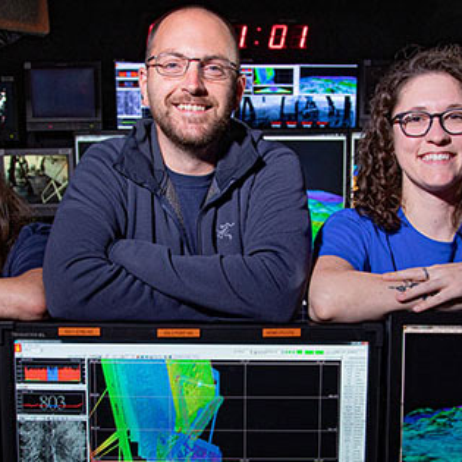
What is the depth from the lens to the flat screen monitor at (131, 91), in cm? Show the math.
Edge pixels: (128, 61), (130, 128)
Real size across the view ≈ 39.1 cm
Size in pixels = √((130 - 128)² + (128 - 61)²) = 67 px
Focal length ≈ 580 px
Distance from the camera = focal length × real size / size in pixels = 580 × 39.1 / 67 = 338.5 cm
